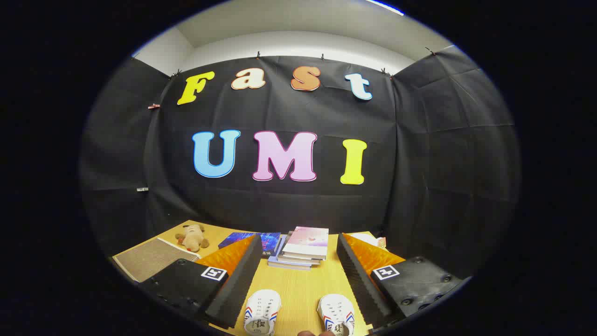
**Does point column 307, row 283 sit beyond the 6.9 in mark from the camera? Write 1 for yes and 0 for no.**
1

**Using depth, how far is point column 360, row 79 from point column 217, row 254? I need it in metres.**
About 1.227 m

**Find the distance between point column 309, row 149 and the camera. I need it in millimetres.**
About 859 mm

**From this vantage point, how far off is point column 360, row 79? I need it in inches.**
About 32.9 in

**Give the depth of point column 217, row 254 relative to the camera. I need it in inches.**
About 3.6 in

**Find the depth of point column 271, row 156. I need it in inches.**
About 33.5 in

